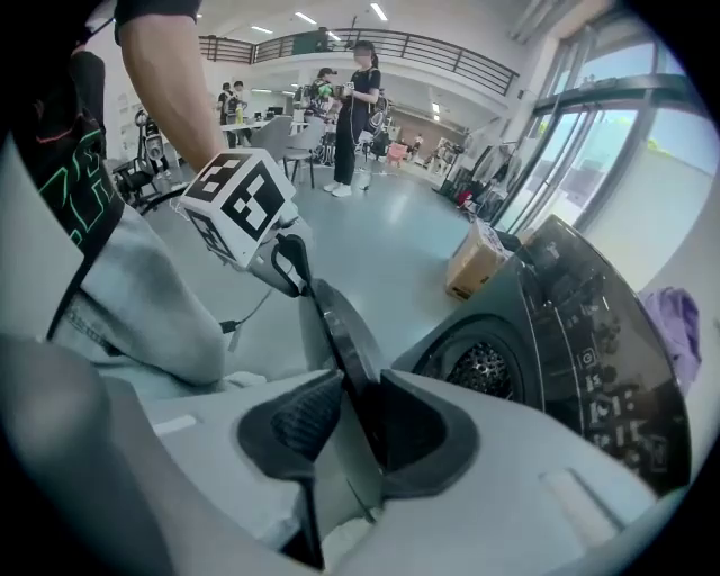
nearer the camera? pixel (x=393, y=237) or pixel (x=245, y=237)
Answer in JSON.

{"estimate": "pixel (x=245, y=237)"}

What is the distance between pixel (x=331, y=180) and pixel (x=323, y=267), measured point to point? Report lengths in millimeters. Answer in JSON.

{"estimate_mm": 1849}

delta depth pixel (x=290, y=305) vs pixel (x=275, y=179)? Report lengths in millimeters. Answer in JSON.

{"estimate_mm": 794}

Does the camera see pixel (x=406, y=299) at a greater distance than pixel (x=331, y=180)? Answer in JSON.

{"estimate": false}

From the camera, how far is pixel (x=323, y=267)? Report lengths in millimeters. Answer in JSON.

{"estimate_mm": 1169}

How far is pixel (x=290, y=305) to pixel (x=393, y=237)? Report lengths in millimeters. Answer in JSON.

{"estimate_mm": 1159}

In three-dimensional space, how far apart are pixel (x=275, y=179) and pixel (x=406, y=299)? Report lengths in millimeters. Answer in JSON.

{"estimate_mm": 1099}

